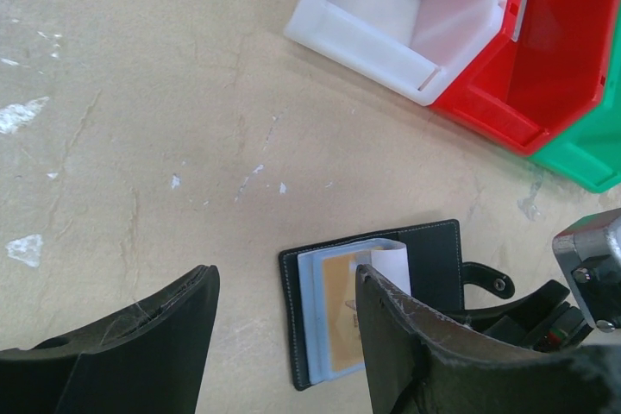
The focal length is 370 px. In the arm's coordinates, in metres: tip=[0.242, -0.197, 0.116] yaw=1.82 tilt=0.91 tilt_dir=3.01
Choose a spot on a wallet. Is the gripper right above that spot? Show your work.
Wallet: at (440, 273)
Going straight down, the gripper lands at: (222, 247)
Error right in the image: about 0.180 m
Error up in the image: about -0.029 m
Image right, in the arm's axes = (cos(yaw), sin(yaw)) = (cos(1.82), sin(1.82)) = (-0.247, 0.969)
Image up, in the arm's axes = (-sin(yaw), cos(yaw)) = (-0.969, -0.247)
Move = error right * image right + error up * image up = 0.180 * (-0.247, 0.969) + (-0.029) * (-0.969, -0.247) = (-0.016, 0.182) m
New position = tip + move = (0.242, -0.197) + (-0.016, 0.182) = (0.226, -0.015) m
Distance to move = sqrt((-0.016)^2 + 0.182^2) = 0.183 m
Lined up (within 0.02 m)? 0.183 >= 0.02, so no
